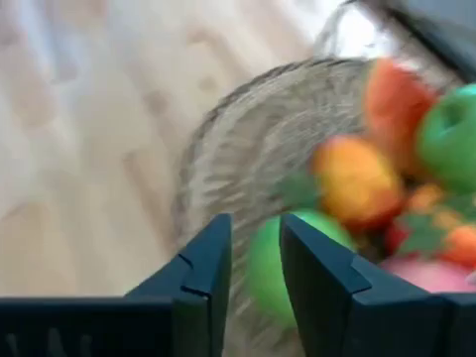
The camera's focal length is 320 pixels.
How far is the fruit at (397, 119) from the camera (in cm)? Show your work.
Real size ~ 7.7 cm
Edge pixels: (391, 159), (405, 69)
Size in the image = sqrt((405 - 391)**2 + (159 - 69)**2) = 91 px
Depth = focal length * real size / size in the image = 320 * 7.7 / 91 = 27.1 cm
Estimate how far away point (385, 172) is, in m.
0.245
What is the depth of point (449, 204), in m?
0.242
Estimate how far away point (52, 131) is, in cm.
34.6
